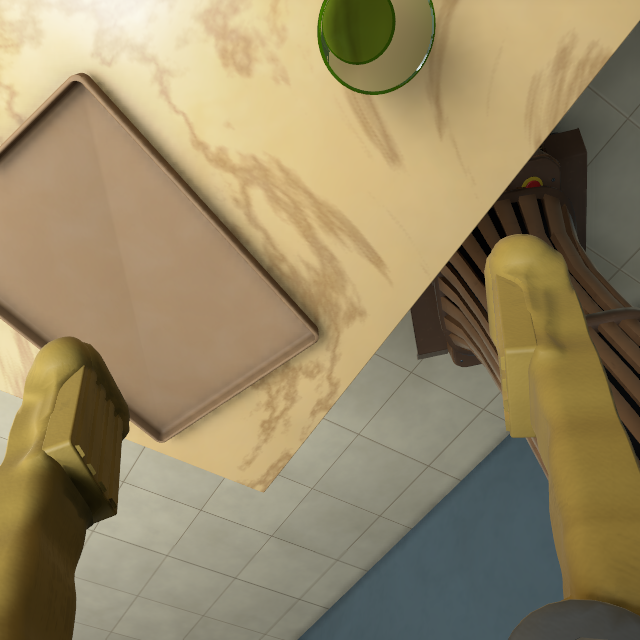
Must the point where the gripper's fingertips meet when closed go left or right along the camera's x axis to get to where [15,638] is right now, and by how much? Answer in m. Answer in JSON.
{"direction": "left", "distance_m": 0.035}

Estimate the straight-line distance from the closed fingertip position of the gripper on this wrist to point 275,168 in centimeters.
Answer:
34.9

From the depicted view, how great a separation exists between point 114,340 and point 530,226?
938mm

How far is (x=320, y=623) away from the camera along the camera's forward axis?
2.36 m

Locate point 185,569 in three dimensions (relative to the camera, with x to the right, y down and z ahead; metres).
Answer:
(-0.540, 1.003, 2.175)

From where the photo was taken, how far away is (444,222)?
488 millimetres

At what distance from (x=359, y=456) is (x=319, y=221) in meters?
1.53

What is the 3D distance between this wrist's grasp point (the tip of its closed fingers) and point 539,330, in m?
0.06

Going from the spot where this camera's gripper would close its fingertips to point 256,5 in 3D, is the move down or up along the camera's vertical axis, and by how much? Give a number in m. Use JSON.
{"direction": "up", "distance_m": 0.234}

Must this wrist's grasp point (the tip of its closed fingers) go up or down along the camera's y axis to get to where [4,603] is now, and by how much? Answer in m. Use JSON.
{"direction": "down", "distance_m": 0.036}

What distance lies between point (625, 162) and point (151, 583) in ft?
7.37

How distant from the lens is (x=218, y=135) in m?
0.44

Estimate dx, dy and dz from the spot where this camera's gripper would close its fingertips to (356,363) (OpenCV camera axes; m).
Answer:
(0.044, 0.041, 0.428)

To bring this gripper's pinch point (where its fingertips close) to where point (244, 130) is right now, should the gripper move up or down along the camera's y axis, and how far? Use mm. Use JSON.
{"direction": "up", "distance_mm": 158}

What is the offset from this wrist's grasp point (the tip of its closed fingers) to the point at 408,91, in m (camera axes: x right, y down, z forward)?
(0.077, -0.186, 0.295)

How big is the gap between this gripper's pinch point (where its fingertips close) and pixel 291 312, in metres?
0.39

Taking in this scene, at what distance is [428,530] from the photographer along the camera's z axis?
2.01 metres

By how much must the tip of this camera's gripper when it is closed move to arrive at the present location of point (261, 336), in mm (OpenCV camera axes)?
(-52, 12, 402)

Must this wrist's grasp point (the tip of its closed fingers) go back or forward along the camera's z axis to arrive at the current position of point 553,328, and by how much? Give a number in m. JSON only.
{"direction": "back", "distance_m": 0.037}

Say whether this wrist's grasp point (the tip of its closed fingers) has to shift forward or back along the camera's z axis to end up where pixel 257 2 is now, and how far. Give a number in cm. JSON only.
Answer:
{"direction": "forward", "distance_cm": 26.0}
